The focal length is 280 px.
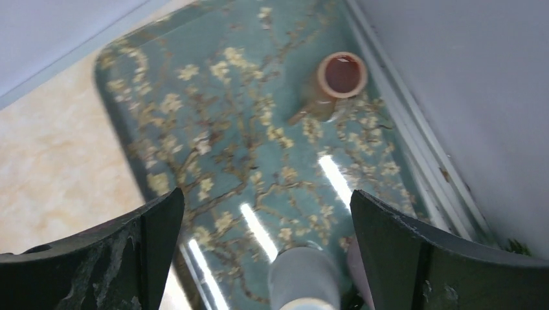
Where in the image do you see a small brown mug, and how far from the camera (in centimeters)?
[340, 74], 24.9 centimeters

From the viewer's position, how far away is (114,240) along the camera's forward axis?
83 millimetres

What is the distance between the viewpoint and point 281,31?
1.101ft

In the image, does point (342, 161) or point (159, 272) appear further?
point (342, 161)

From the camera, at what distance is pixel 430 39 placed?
269mm

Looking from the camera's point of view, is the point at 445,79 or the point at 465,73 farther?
the point at 445,79

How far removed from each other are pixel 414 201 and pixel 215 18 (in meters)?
0.326

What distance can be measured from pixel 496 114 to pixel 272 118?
0.221m

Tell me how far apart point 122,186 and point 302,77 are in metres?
0.267

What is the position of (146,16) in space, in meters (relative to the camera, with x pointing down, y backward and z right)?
(-0.178, -0.351, -0.162)

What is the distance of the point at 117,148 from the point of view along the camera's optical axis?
1.171 ft

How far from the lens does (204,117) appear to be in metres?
0.344

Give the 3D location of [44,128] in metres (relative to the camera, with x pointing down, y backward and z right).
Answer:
(-0.038, -0.361, -0.300)

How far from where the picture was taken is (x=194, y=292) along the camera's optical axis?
13.94 inches

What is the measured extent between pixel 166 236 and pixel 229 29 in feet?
0.946

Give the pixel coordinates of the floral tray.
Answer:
[213, 129]

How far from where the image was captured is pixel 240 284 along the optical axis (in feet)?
1.149

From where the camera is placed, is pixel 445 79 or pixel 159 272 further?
pixel 445 79

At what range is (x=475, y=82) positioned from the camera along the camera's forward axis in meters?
0.248
